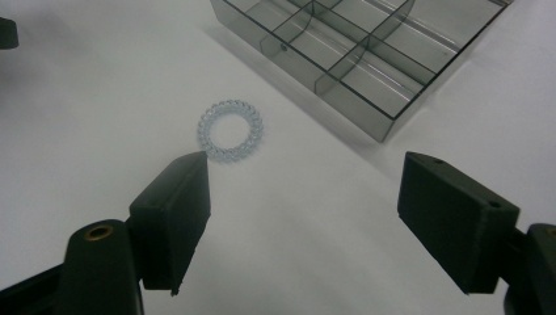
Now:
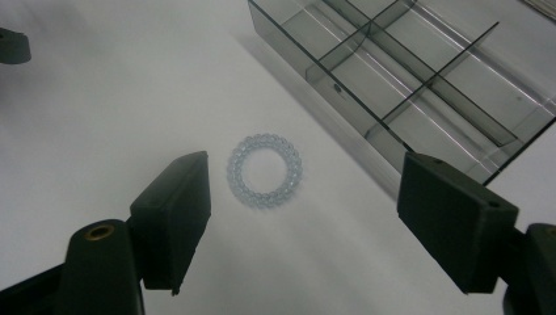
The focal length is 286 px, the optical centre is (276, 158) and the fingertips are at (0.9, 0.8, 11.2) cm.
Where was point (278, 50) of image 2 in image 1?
[239, 33]
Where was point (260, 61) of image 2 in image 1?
[225, 45]
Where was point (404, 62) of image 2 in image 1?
[348, 33]
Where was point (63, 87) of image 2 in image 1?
[49, 81]
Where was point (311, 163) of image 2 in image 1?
[271, 120]
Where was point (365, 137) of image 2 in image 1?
[316, 93]
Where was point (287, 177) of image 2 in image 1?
[250, 133]
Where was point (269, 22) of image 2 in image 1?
[232, 10]
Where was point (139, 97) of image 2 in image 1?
[118, 84]
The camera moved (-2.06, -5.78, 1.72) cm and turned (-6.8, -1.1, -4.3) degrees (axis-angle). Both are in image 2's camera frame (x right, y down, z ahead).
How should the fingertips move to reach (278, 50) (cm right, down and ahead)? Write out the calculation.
Match in image 1: (239, 33)
Lens distortion: small
Corrected for the turn = (239, 33) rotated by (6.8, 1.1, 4.3) degrees = (254, -12)
Parallax in y = -12 - 50 = -62 px
Pixels from centre = -12 - 158 = -170 px
Depth = (focal length * move down - pixels from centre * move ahead) / parallax = (286 * (-5.78) - (-170) * 1.72) / (-62) = (-1653.08 - (-292.4)) / (-62) = -1360.68 / (-62) = 21.9 cm
Right of the camera = (x - centre x) * depth / focal length = (278 - 276) * 21.9 / 286 = 0.2 cm
Down from the camera = (y - centre y) * depth / focal length = (50 - 158) * 21.9 / 286 = -8.3 cm
From the fingertips = (right, down, depth) - fingertips = (0.2, -8.3, 21.9) - (0.9, 0.8, 11.2) = (-0.7, -9.1, 10.7) cm
Is that point where the fingertips would close? no
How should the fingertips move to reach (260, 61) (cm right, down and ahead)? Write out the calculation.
Match in image 1: (225, 45)
Lens distortion: small
Corrected for the turn = (225, 45) rotated by (6.8, 1.1, 4.3) degrees = (238, 0)
Parallax in y = 0 - 61 = -61 px
Pixels from centre = 0 - 158 = -158 px
Depth = (focal length * move down - pixels from centre * move ahead) / parallax = (286 * (-5.78) - (-158) * 1.72) / (-61) = (-1653.08 - (-271.76)) / (-61) = -1381.32 / (-61) = 22.6 cm
Right of the camera = (x - centre x) * depth / focal length = (260 - 276) * 22.6 / 286 = -1.3 cm
Down from the camera = (y - centre y) * depth / focal length = (61 - 158) * 22.6 / 286 = -7.7 cm
From the fingertips = (right, down, depth) - fingertips = (-1.3, -7.7, 22.6) - (0.9, 0.8, 11.2) = (-2.2, -8.5, 11.4) cm
Is that point where the fingertips would close? no
